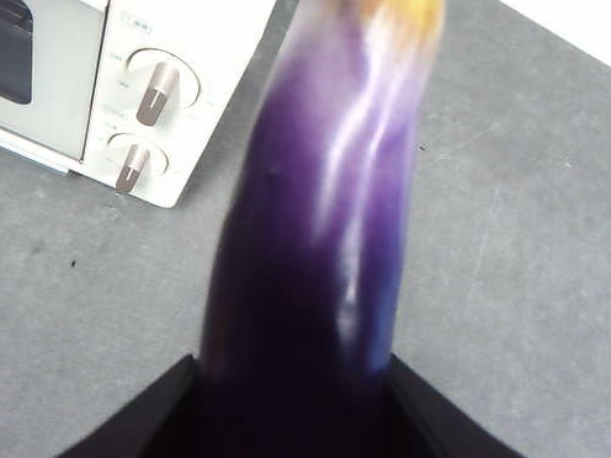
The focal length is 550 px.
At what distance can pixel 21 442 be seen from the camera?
31.6cm

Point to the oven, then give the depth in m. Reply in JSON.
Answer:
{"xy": [186, 6], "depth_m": 0.233}

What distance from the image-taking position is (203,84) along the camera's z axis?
0.878ft

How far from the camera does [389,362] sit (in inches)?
4.40

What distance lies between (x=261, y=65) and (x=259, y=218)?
1.460 feet

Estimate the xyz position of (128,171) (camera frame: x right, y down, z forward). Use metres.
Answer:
(-0.102, -0.033, 0.317)

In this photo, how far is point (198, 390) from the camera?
0.103 metres

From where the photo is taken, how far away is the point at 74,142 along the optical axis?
344mm

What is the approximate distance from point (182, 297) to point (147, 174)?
97 mm

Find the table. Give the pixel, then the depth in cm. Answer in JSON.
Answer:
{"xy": [28, 350], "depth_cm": 33.7}

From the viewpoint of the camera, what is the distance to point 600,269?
0.605 m

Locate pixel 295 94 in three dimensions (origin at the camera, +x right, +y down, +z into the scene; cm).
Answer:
(-0.2, -2.5, 10.3)

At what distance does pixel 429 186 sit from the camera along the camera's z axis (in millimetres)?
546

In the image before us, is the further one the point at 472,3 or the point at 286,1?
the point at 472,3

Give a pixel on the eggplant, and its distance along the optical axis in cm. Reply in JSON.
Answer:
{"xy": [323, 251], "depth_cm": 9.9}

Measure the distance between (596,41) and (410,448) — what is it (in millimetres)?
809

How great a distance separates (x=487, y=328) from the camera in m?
0.504

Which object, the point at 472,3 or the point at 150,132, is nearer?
the point at 150,132

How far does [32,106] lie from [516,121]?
517mm

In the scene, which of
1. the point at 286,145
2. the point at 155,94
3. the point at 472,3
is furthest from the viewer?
the point at 472,3
